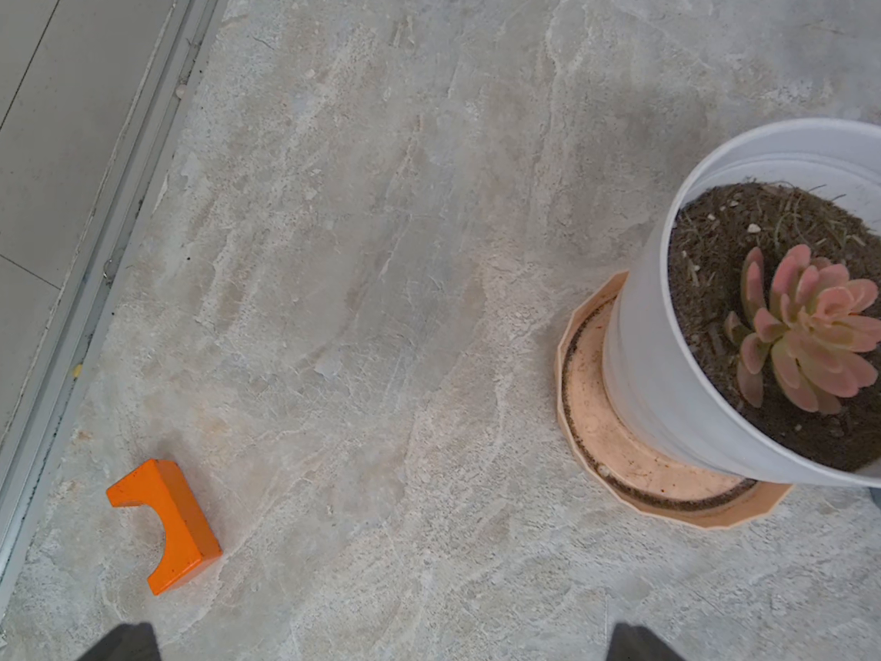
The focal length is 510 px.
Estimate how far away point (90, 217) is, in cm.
38.7
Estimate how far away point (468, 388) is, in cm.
30.4
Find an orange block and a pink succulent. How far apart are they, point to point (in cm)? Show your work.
Orange block: at (154, 486), depth ≈ 27.0 cm
Pink succulent: at (815, 332), depth ≈ 19.8 cm
Offset in the image plane ≈ 29.6 cm
Depth offset = 27.0 − 19.8 = 7.2 cm
Straight-line distance = √(offset in the image plane² + depth offset²) = √(29.6² + 7.2²) = 30.5 cm
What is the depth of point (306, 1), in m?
0.384
